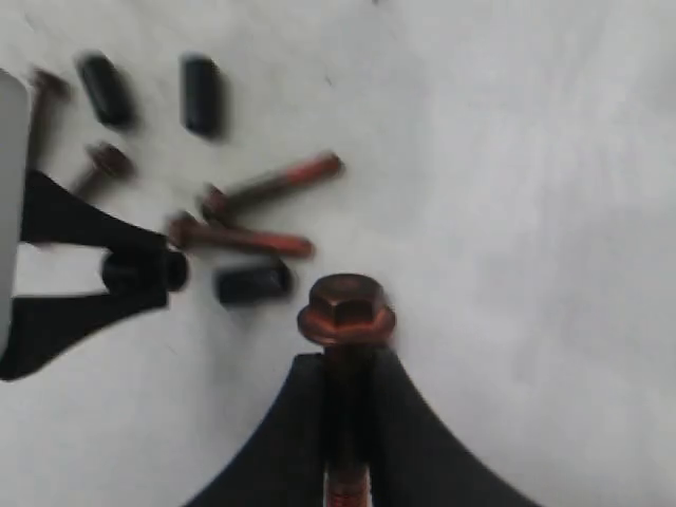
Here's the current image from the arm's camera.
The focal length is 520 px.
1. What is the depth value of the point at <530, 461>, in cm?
roughly 21.6 cm
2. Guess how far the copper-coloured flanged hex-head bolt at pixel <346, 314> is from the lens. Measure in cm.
roughly 9.3 cm
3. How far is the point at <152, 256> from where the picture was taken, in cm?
roughly 20.1 cm
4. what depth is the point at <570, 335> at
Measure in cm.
roughly 21.8 cm
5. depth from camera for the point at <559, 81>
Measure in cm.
roughly 22.9 cm
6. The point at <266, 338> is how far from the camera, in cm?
roughly 25.2 cm
